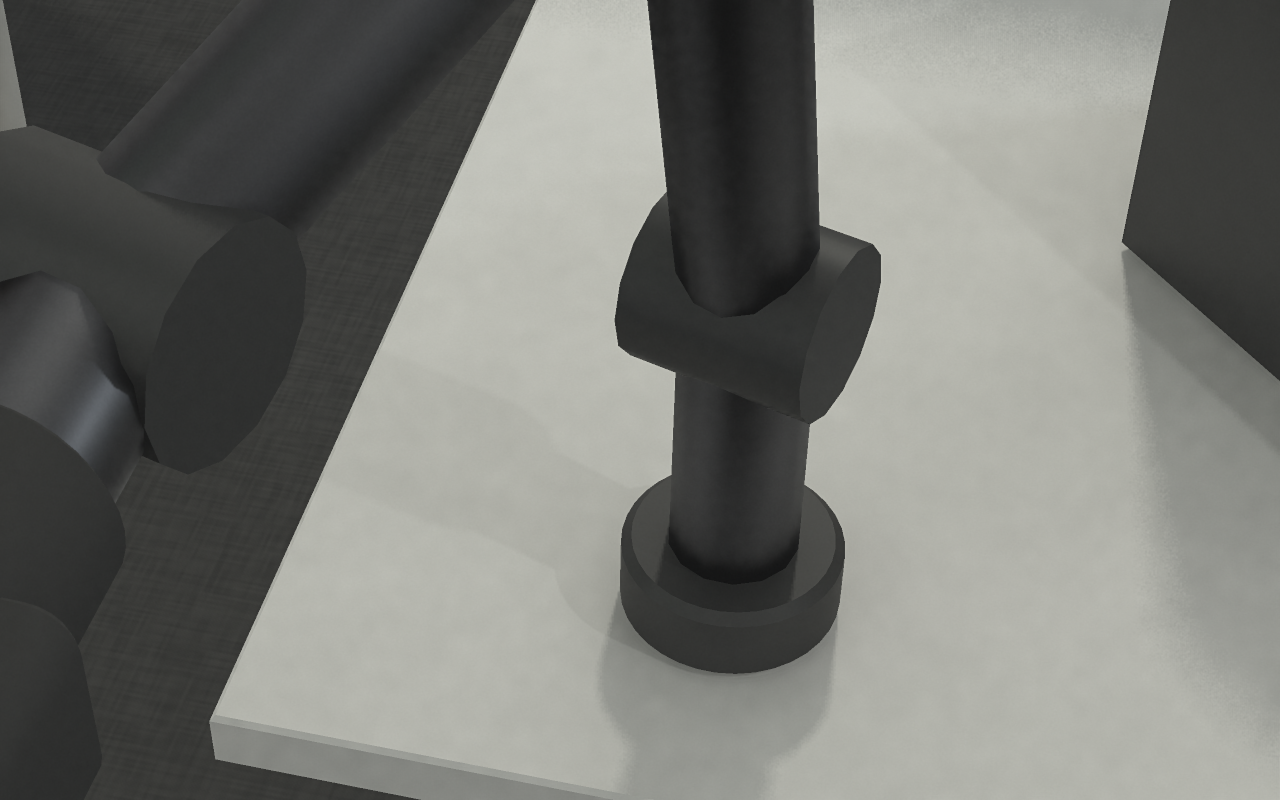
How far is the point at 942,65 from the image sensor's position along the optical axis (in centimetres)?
124.0

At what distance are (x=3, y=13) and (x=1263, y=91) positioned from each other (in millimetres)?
1335

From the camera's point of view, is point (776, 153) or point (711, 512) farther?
point (711, 512)

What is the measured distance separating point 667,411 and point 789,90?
31.6 cm

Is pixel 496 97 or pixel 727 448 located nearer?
pixel 727 448

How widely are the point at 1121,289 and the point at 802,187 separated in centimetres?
36.2

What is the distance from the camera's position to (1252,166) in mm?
1034

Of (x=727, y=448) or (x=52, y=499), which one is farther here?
(x=727, y=448)

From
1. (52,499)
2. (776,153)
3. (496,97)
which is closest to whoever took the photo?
(52,499)

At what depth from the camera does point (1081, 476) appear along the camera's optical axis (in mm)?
1028

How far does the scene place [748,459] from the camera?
0.887m

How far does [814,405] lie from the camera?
0.856 metres

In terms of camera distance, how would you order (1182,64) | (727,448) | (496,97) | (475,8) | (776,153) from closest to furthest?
(475,8) < (776,153) < (727,448) < (1182,64) < (496,97)

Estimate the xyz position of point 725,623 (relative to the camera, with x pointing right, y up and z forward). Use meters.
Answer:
(0.032, -0.084, 0.922)

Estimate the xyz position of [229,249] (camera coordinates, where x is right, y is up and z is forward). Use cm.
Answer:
(-9.8, 3.6, 58.2)

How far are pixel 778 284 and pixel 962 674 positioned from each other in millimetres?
207

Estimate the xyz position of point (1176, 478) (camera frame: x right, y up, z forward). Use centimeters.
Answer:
(22.6, -3.3, 102.8)

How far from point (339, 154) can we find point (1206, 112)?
0.549 m

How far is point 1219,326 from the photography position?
43.04 inches

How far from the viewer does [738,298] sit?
827 millimetres

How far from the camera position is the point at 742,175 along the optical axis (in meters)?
0.776

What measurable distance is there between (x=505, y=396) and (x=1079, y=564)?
255 mm

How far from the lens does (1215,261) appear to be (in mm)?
1079
